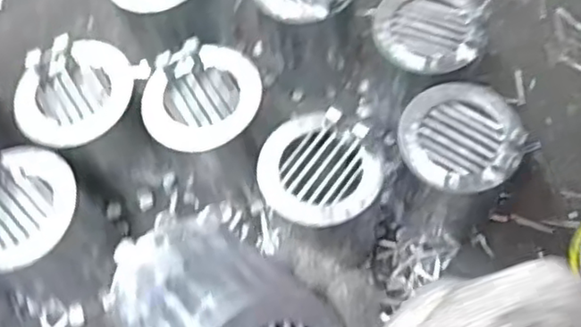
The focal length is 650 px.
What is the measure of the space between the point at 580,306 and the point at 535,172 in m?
0.401

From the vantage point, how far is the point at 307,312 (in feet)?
1.008

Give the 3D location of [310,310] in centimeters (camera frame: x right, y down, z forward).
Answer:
(1.0, 7.0, 30.8)

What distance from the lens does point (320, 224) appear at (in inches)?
17.21

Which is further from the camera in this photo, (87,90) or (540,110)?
(540,110)

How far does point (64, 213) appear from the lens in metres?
0.458

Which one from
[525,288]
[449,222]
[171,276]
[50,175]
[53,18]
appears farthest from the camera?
[53,18]

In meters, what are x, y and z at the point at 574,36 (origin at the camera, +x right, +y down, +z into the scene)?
(0.279, -0.125, 0.631)

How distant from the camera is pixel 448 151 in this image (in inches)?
18.07

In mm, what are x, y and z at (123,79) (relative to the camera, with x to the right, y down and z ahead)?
(-126, -64, 505)

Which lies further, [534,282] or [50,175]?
[50,175]

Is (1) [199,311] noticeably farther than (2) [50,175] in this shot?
No

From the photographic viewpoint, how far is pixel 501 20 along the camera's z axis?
64.2 cm

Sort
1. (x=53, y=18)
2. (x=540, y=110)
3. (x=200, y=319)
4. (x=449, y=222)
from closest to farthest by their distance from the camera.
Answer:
(x=200, y=319), (x=449, y=222), (x=540, y=110), (x=53, y=18)

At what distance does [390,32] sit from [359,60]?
0.118 meters

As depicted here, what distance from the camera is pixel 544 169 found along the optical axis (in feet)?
1.846

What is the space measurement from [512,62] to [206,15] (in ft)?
0.960

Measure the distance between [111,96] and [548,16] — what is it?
431 millimetres

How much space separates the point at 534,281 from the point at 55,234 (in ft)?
1.153

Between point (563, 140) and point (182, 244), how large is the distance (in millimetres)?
386

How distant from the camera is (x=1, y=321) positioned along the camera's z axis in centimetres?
50.7

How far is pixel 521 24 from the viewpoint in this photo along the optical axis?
25.62 inches

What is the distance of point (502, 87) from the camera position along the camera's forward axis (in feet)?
2.030
